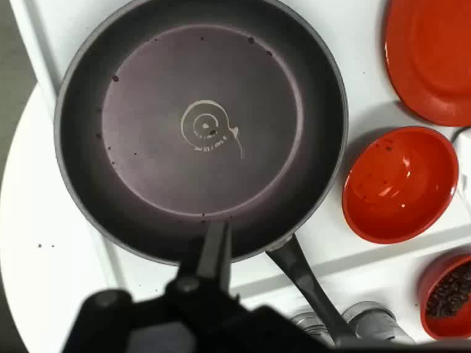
Quick one: is the red dish located at 401,181 under 10 centimetres wide? Answer yes or no. Answer: No.
Which of the red dish located at 401,181 and the round black pan is at the greater distance from the camera? Answer: red dish
How far are the round black pan located at 202,112 and the red dish located at 401,181 from each other, in centimetres? Number only. Answer: 29.5
